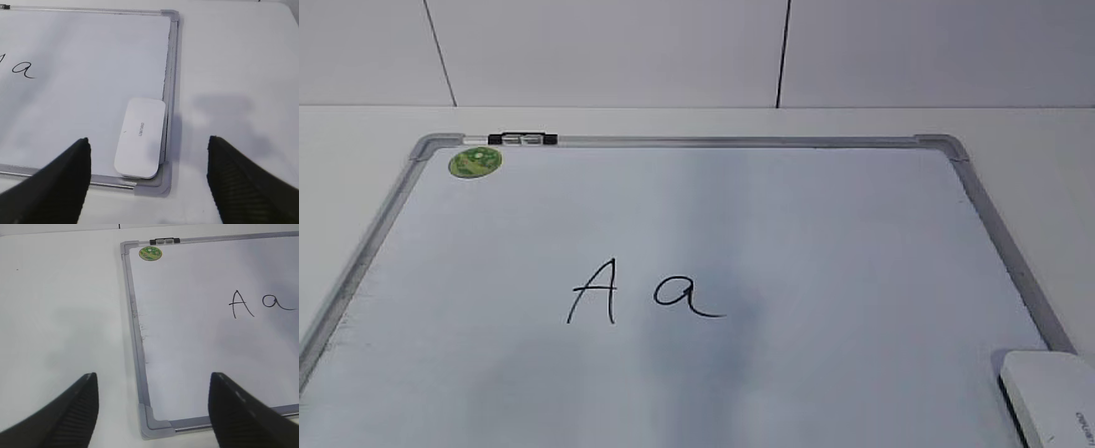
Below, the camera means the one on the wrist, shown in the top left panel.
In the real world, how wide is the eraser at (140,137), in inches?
2.4
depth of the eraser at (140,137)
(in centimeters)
33.2
